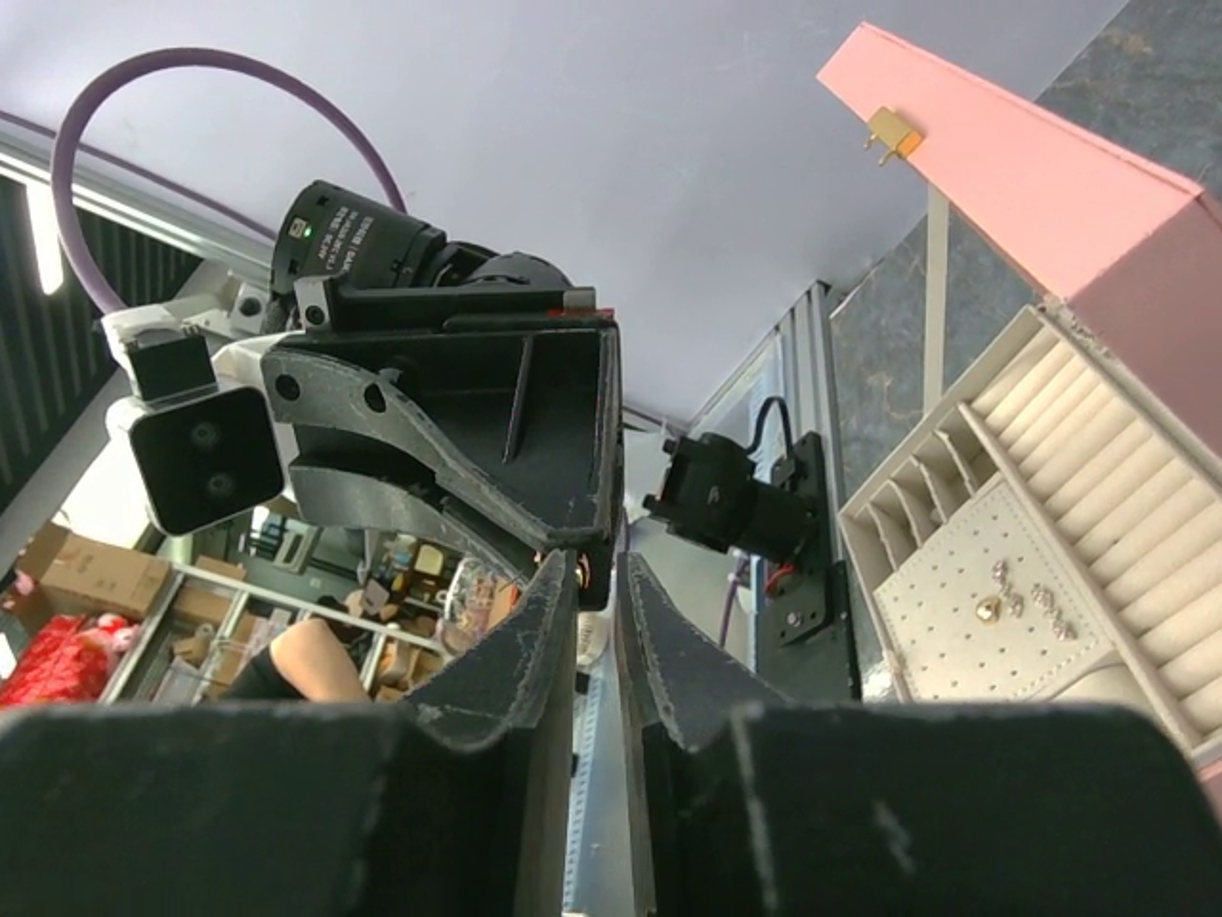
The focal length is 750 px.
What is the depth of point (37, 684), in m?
3.108
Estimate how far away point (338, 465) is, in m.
0.219
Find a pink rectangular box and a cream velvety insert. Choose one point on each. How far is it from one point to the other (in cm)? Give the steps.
Pink rectangular box: at (1032, 182), depth ≈ 16.7 cm
Cream velvety insert: at (955, 554), depth ≈ 37.7 cm
Gap in the image plane ≈ 13.7 cm
Depth gap = 37.7 - 16.7 = 21.0 cm
Total distance = √(gap in the image plane² + depth gap²) = √(13.7² + 21.0²) = 25.1 cm
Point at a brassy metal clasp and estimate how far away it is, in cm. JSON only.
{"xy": [888, 134], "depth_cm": 22.8}
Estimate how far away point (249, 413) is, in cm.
23.9
